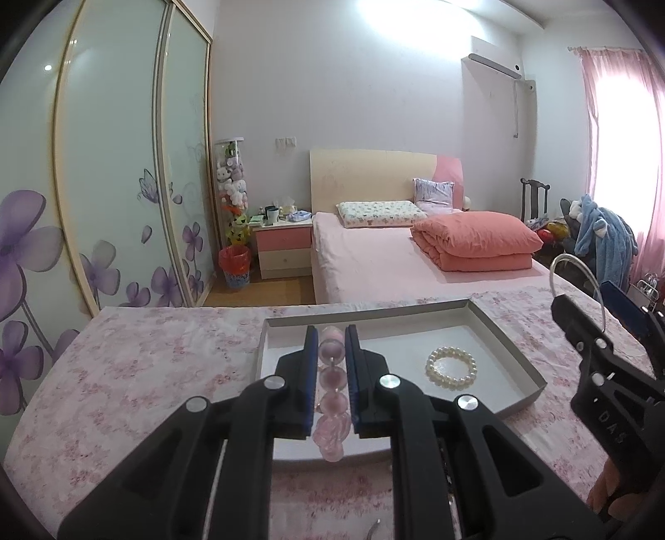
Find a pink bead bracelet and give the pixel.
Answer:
(331, 409)

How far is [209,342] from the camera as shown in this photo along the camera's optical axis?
1.105ft

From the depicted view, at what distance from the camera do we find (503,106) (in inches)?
75.06

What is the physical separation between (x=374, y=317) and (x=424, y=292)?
0.766m

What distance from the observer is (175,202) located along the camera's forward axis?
4.417 feet

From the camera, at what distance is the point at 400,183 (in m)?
2.115

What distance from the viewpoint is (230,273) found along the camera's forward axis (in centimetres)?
186.5

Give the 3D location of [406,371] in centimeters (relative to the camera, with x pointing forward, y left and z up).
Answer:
(28.8, -9.2, -12.4)

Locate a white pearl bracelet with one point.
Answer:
(451, 366)

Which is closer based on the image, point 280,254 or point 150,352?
point 150,352

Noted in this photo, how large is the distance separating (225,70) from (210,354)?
2.362 m

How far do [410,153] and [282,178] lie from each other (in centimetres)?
116.0

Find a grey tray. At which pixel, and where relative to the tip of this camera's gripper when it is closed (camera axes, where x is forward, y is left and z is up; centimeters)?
(505, 341), offset (15.2, -24.0, -6.2)

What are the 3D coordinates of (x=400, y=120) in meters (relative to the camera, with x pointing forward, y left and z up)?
(1.950, -0.621, 1.350)

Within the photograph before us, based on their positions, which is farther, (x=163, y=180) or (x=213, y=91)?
(x=213, y=91)

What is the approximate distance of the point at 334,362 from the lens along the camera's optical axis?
0.393 feet

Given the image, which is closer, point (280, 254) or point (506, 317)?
point (506, 317)

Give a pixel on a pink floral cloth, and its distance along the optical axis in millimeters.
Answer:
(146, 374), 261 millimeters

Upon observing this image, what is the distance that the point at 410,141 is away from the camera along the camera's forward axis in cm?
204.0

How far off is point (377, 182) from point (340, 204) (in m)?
0.397

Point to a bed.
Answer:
(374, 258)

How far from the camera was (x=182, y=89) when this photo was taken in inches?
46.95

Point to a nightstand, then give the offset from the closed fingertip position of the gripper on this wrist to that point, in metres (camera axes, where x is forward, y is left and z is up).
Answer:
(285, 249), offset (1.834, 0.360, 0.199)
